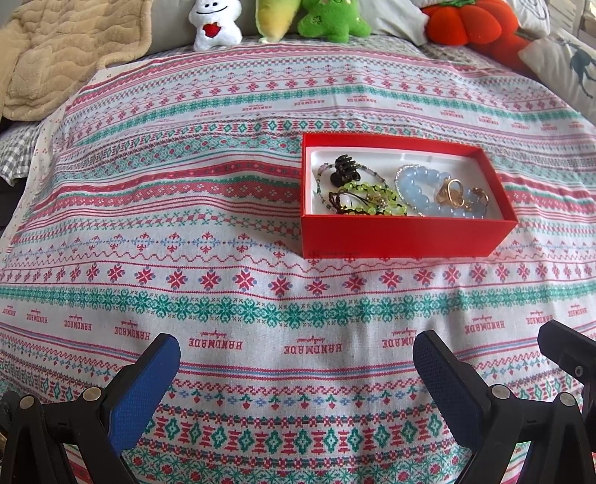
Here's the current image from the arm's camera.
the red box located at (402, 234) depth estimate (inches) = 7.5
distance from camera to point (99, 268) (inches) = 7.8
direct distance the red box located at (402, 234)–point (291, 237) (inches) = 3.7
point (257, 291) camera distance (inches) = 8.0
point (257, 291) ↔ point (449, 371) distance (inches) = 6.0
